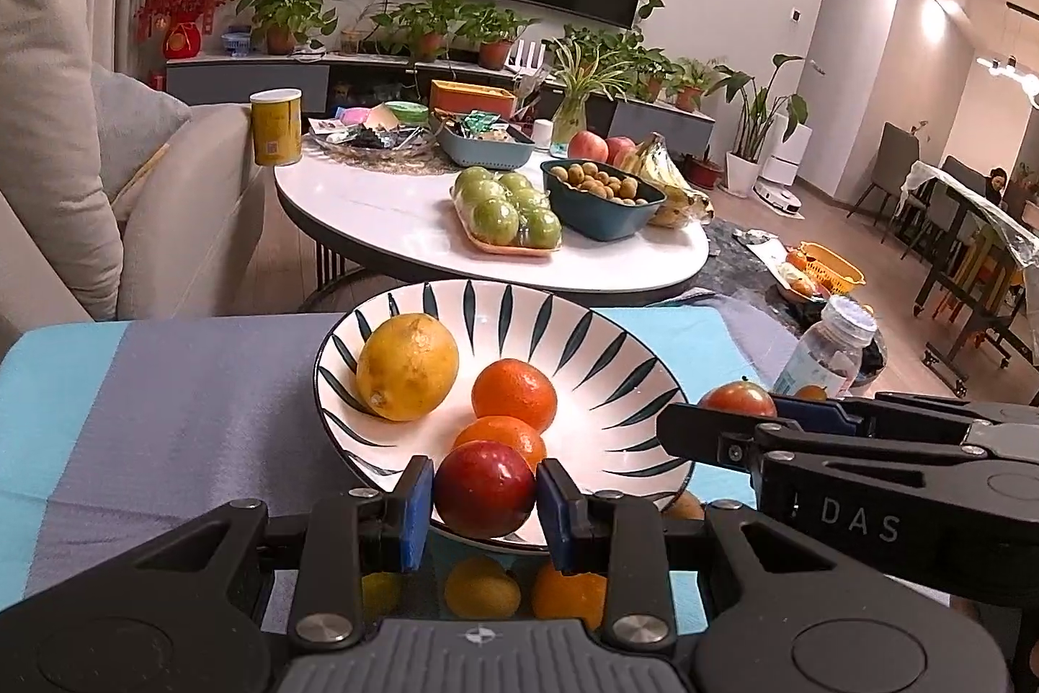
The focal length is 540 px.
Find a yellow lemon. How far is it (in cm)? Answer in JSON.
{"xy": [409, 360], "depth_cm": 23.3}
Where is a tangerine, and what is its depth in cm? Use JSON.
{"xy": [509, 386], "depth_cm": 23.8}
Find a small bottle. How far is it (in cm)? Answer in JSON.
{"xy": [826, 358], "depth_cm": 29.8}
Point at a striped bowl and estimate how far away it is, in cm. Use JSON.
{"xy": [614, 386], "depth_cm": 29.6}
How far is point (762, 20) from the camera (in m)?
2.600
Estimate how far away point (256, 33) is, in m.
1.844
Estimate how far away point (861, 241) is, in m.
3.084
